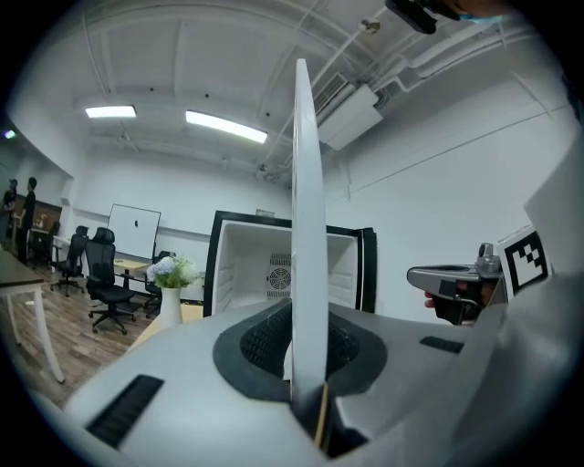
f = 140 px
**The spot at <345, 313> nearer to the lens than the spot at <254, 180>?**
Yep.

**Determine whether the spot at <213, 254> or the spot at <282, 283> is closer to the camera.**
The spot at <213, 254>.

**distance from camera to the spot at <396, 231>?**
1.358 m.

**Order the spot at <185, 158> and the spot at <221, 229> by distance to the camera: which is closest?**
The spot at <221, 229>.

